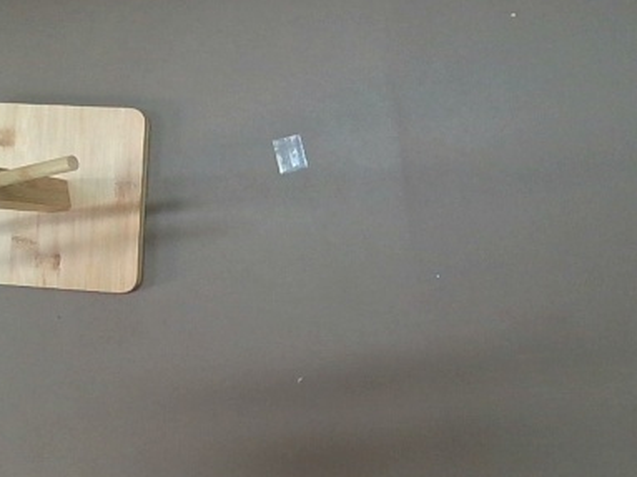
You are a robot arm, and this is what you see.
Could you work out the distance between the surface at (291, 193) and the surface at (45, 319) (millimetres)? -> about 246mm
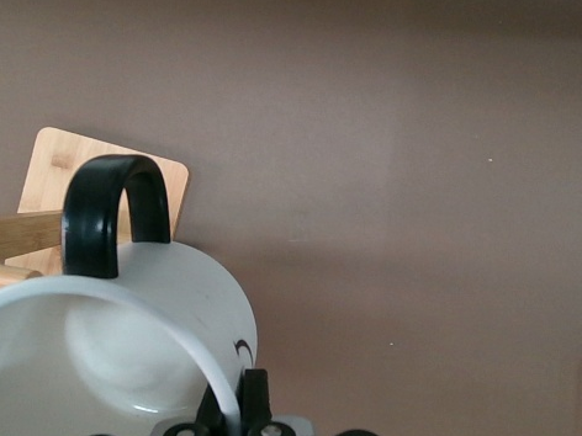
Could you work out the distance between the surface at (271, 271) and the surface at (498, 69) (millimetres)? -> about 322mm
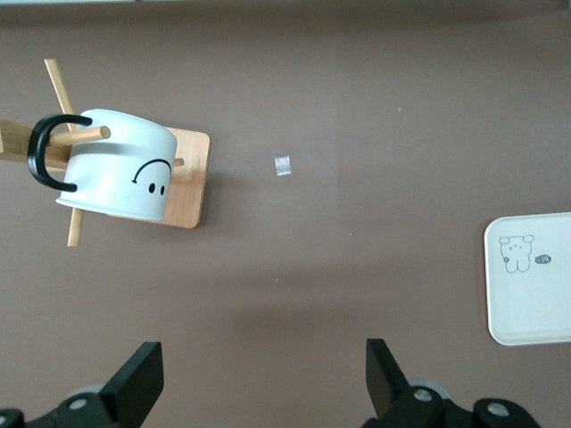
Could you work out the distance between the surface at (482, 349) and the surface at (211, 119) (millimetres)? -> about 606mm
